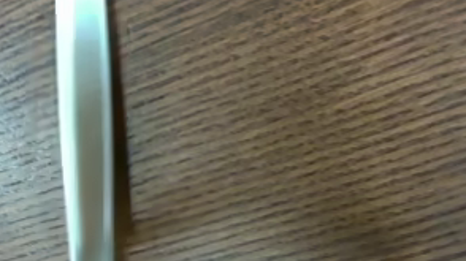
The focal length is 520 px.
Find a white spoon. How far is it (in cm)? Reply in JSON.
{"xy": [81, 26], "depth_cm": 10.1}
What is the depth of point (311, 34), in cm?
9.3
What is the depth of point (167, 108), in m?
0.101
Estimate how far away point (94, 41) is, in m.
0.101
